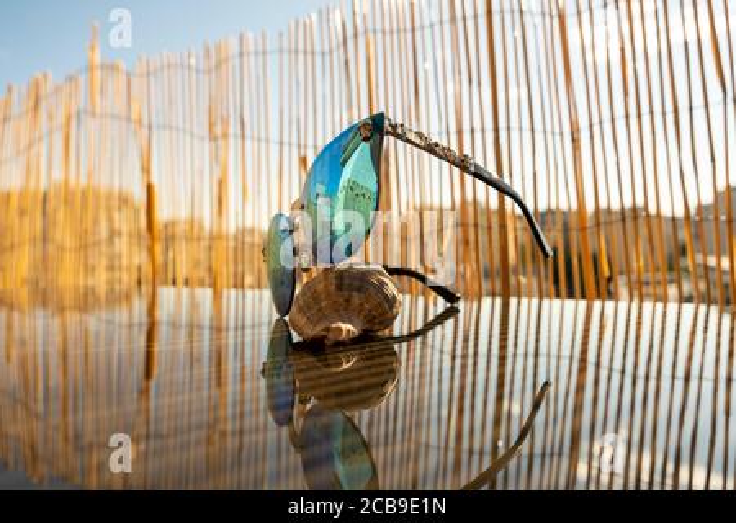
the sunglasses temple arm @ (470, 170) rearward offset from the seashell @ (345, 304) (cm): 6.6
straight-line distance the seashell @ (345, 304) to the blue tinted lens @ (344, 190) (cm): 5.8
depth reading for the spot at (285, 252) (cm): 34.6
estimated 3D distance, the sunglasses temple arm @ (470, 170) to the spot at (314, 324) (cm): 12.1
